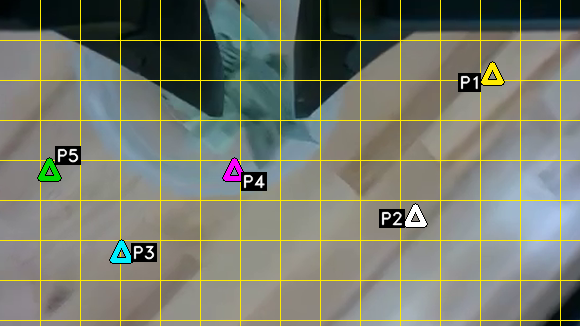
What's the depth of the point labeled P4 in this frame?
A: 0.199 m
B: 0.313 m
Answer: A
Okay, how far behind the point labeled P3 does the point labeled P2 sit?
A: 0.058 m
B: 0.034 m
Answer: B
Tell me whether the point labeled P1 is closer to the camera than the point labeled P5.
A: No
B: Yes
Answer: A
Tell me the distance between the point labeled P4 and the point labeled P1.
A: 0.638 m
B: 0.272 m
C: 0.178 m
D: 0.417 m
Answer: C
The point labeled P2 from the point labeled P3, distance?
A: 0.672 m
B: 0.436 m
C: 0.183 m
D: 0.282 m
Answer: C
